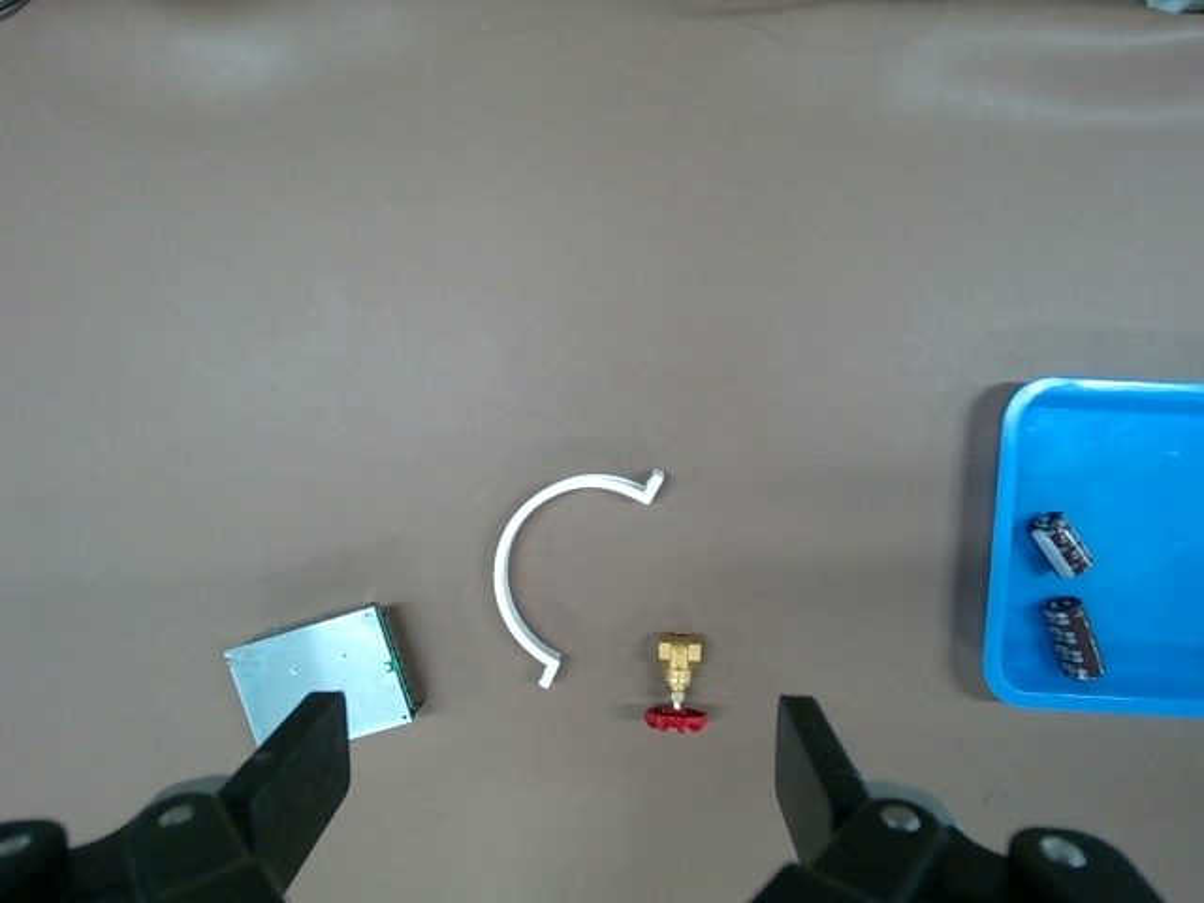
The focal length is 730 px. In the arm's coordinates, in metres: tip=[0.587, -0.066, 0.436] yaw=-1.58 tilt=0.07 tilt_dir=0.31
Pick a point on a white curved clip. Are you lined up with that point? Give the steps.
White curved clip: pixel (591, 480)
Where the gripper would land: (607, 520)
Error right in the image ≈ -0.012 m
Error up in the image ≈ 0.034 m
Image right, in the arm's axes = (cos(yaw), sin(yaw)) = (cos(-1.58), sin(-1.58)) = (-0.009, -1.000)
Image up, in the arm's axes = (-sin(yaw), cos(yaw)) = (1.000, -0.009)
Move = error right · image right + error up · image up = -0.012 · (-0.009, -1.000) + 0.034 · (1.000, -0.009) = (0.034, 0.012) m
New position = tip + move = (0.587, -0.066) + (0.034, 0.012) = (0.621, -0.054) m
Distance to move = √(0.034² + 0.012²) = 0.036 m
Lined up (within 0.02 m)? 0.036 ≥ 0.02, so no
